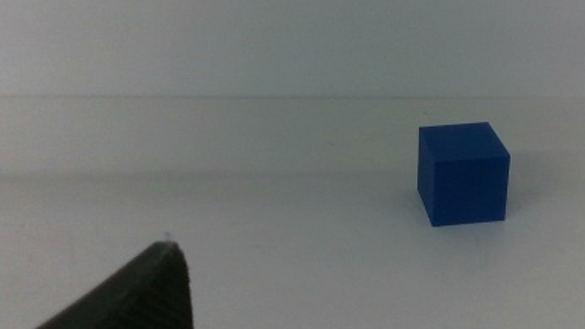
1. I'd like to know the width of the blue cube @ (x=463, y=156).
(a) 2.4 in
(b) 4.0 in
(a) 2.4 in
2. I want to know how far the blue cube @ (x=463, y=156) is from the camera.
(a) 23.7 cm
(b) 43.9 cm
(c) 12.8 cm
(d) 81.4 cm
(b) 43.9 cm
